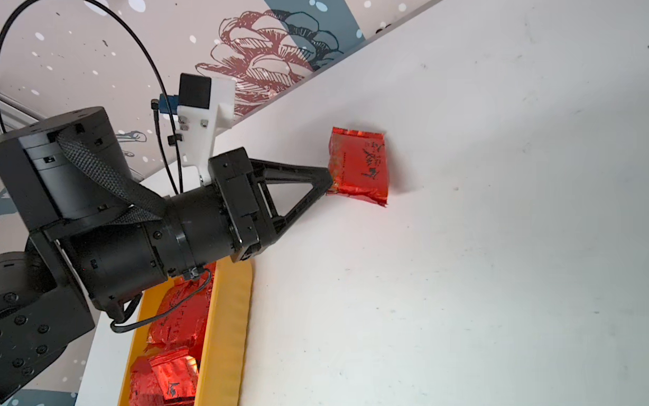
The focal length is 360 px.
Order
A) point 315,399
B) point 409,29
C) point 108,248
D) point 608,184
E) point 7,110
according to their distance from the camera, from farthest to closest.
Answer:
point 7,110, point 409,29, point 315,399, point 608,184, point 108,248

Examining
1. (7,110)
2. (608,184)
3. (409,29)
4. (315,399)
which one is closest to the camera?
(608,184)

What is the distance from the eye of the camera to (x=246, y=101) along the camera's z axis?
619 millimetres

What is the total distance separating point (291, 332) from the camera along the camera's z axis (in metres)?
0.360

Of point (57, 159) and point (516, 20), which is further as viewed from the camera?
point (516, 20)

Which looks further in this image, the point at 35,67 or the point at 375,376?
the point at 35,67

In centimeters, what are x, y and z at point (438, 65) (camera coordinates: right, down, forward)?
(10.9, -12.5, 38.9)

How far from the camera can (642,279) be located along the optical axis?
232mm

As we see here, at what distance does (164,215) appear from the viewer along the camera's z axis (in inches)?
9.29

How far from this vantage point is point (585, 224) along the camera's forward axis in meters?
0.260

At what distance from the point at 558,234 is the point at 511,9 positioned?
208mm

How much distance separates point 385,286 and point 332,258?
0.067 meters

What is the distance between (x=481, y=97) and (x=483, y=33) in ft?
0.222

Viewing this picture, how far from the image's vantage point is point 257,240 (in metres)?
0.258

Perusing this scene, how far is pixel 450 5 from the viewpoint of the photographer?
41.5cm

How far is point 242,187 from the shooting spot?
0.254m

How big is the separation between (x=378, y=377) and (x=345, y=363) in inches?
1.32

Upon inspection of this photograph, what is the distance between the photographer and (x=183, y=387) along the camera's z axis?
0.345 m

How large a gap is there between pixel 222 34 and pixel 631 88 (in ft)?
1.521

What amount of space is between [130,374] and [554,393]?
0.405 m

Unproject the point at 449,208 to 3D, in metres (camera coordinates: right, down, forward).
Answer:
(0.102, 0.007, 0.317)

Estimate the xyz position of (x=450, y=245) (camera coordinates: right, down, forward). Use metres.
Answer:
(0.099, 0.034, 0.304)

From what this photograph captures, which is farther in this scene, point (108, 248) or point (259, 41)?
point (259, 41)
